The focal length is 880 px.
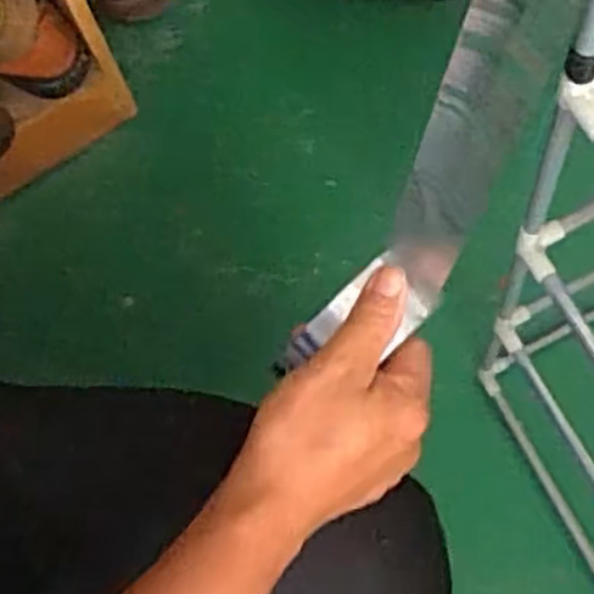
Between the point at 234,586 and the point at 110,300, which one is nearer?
the point at 234,586

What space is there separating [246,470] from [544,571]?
0.486 meters

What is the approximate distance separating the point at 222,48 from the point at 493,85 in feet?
2.452

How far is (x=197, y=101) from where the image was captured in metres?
0.999

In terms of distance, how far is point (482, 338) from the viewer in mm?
821

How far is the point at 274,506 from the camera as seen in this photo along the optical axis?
0.394 m

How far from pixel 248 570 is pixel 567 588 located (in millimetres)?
498

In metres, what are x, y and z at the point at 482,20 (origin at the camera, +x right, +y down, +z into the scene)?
(0.065, -0.097, 0.298)

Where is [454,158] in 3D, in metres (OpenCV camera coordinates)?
(0.067, -0.059, 0.365)

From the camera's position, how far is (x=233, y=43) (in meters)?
1.020

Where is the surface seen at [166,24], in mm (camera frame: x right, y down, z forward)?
(-153, -323, 1033)

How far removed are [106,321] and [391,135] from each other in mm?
346

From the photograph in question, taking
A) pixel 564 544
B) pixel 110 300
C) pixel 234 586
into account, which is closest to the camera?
pixel 234 586

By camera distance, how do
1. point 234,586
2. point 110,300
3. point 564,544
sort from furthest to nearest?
point 110,300, point 564,544, point 234,586

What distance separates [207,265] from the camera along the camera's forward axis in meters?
0.902

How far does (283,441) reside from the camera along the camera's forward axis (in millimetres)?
411

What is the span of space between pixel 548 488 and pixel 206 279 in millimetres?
384

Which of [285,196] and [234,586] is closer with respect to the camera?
[234,586]

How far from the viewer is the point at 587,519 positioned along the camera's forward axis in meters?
0.782

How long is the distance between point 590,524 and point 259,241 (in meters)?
0.413

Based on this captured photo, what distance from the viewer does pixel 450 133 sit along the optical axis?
0.355m

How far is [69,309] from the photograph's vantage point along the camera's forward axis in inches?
35.59
